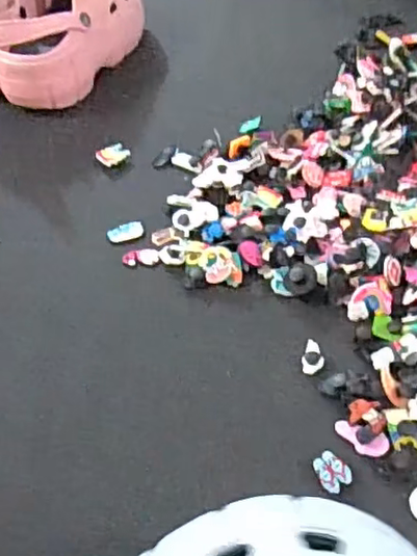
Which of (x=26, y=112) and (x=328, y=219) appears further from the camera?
(x=26, y=112)

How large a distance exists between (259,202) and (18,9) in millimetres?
378

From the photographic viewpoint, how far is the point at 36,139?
0.701 m

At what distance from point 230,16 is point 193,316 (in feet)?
1.720

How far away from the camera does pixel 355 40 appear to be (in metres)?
0.806

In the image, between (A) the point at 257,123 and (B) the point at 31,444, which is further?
(A) the point at 257,123

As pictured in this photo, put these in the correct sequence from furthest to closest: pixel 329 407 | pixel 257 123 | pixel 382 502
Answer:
pixel 257 123
pixel 329 407
pixel 382 502

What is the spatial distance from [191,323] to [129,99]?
1.095 ft

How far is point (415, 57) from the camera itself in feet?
2.437

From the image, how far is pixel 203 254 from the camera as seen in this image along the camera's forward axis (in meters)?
0.544

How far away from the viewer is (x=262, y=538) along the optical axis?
26.6 cm

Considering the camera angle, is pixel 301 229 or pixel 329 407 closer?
pixel 329 407

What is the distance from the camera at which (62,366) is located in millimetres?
495

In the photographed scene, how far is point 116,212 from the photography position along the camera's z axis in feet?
1.992

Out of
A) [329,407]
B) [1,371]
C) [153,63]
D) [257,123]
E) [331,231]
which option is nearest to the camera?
[329,407]

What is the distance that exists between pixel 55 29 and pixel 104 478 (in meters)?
0.504

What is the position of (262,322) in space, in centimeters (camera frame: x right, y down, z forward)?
(4.2, 3.5, 50.6)

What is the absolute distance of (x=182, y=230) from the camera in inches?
22.86

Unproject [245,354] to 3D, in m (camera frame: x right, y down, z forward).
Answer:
(0.028, 0.058, 0.487)

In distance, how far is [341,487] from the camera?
39.9 cm

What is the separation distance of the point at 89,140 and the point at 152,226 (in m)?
0.157

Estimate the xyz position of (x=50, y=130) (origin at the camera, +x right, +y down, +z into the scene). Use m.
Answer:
(-0.171, -0.158, 0.711)

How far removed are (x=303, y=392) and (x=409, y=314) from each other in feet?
0.330
